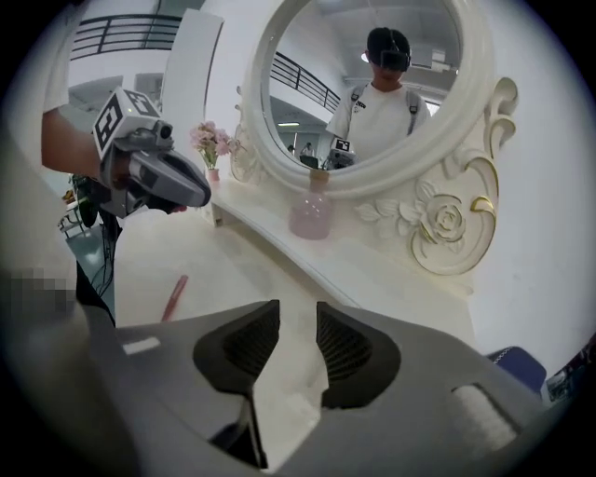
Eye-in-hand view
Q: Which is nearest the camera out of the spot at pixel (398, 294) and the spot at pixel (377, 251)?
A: The spot at pixel (398, 294)
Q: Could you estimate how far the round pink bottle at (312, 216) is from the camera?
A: About 21.6 cm
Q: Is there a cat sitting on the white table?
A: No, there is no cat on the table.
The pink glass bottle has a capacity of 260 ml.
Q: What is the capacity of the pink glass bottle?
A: The pink glass bottle has a capacity of 260 ml.
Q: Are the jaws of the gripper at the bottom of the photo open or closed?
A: The jaws are open, with a gap between them.
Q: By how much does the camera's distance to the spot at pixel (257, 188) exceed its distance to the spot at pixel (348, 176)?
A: About 18.1 cm
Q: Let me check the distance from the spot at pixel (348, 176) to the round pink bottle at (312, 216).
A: About 8.6 cm
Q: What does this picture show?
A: A gripper is held over a white dressing table with an ornate mirror, while a second handheld gripper is on the left and a person wearing a headset appears in the reflection.
